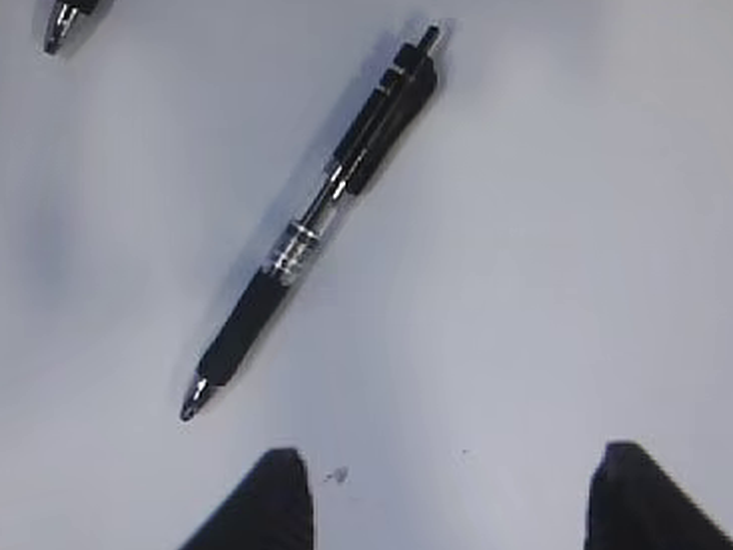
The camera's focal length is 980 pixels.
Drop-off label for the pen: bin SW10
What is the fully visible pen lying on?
a plain, pale surface

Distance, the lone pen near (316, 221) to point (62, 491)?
123 mm.

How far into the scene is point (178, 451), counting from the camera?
329 mm.

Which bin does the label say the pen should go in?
bin SW10

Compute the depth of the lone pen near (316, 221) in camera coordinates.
310 mm.

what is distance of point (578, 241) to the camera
313 mm.

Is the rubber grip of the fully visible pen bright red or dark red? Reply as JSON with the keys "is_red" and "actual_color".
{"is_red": false, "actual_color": "black"}

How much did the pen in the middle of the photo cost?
The photo doesn't show what the pen cost, so I can't tell.

